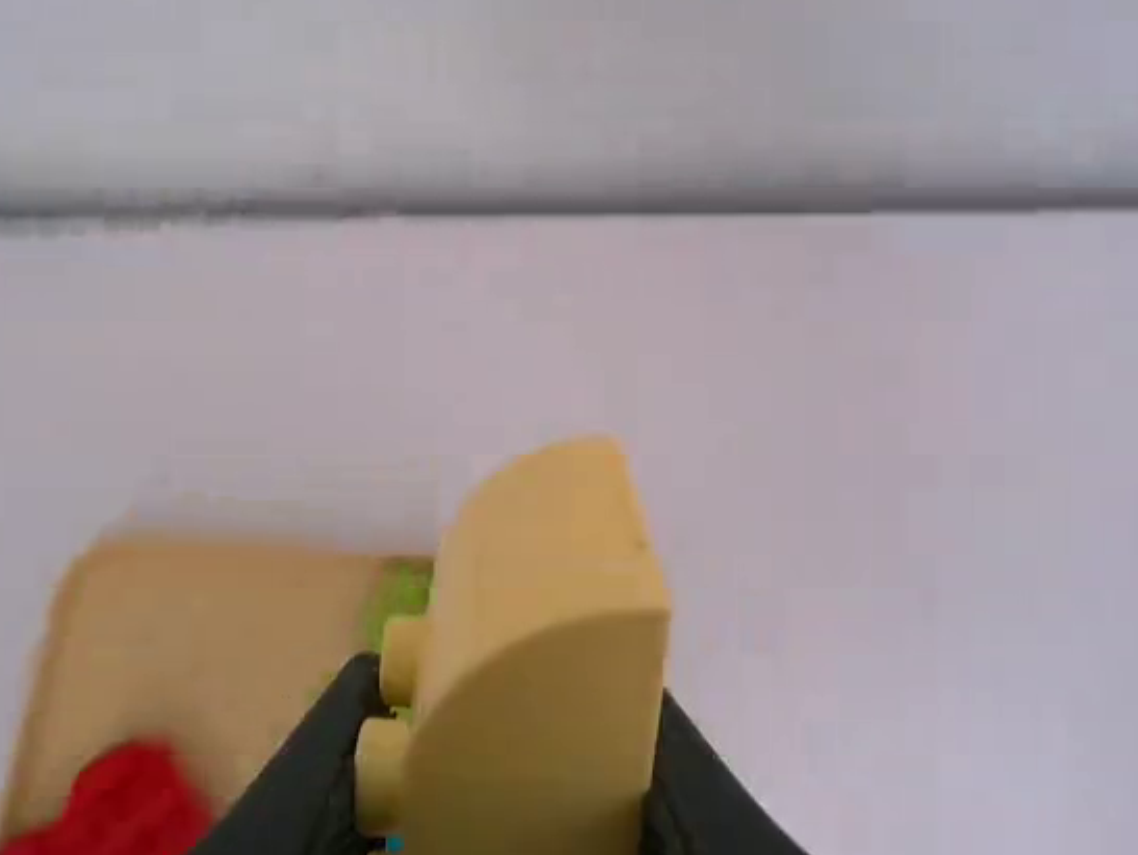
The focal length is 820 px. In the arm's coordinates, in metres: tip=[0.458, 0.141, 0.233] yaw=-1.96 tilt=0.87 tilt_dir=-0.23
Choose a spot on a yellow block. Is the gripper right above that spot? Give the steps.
Yellow block: pixel (545, 678)
Spot straight below the gripper: (493, 691)
Offset right in the image ~ 0.010 m
Offset up in the image ~ -0.001 m
Image right, in the arm's axes = (cos(yaw), sin(yaw)) = (cos(-1.96), sin(-1.96)) = (-0.379, -0.925)
Image up, in the arm's axes = (-sin(yaw), cos(yaw)) = (0.925, -0.379)
Move = offset right * image right + offset up * image up = 0.010 * (-0.379, -0.925) + (-0.001) * (0.925, -0.379) = (-0.005, -0.009) m
New position = tip + move = (0.458, 0.141) + (-0.005, -0.009) = (0.453, 0.132) m
Distance to move = sqrt((-0.005)**2 + (-0.009)**2) = 0.010 m
Lined up (within 0.02 m)? 0.010 < 0.02, so yes
